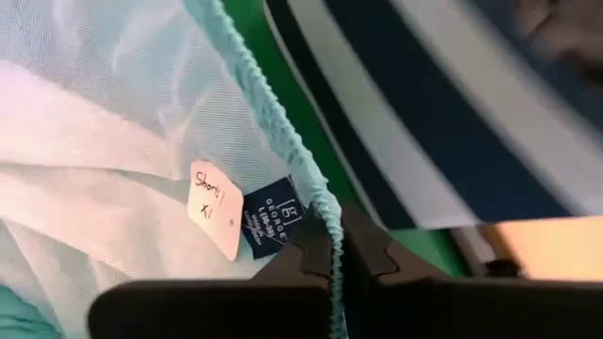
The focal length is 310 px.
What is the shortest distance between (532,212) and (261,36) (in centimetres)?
35.2

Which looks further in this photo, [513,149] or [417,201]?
[417,201]

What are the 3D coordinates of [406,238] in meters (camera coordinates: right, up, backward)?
(0.130, -0.085, -0.376)

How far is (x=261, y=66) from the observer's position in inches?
15.03

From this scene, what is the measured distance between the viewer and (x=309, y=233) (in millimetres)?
79

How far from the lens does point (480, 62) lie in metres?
0.144

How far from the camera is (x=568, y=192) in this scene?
14.8cm

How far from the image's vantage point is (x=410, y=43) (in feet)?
0.579

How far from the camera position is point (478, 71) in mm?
148

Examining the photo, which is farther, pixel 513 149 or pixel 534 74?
pixel 513 149

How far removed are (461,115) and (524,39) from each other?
53mm

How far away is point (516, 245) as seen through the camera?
0.395 m

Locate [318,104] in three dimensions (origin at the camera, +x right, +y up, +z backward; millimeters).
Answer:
(21, 76, -357)

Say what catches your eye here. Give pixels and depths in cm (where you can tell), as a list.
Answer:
- elastic waistband (318, 203): 9.1 cm
- navy label (271, 226)

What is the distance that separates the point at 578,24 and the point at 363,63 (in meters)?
0.159

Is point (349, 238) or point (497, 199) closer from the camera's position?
point (349, 238)

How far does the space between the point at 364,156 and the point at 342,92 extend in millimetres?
68

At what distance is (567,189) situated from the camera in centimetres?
14.8
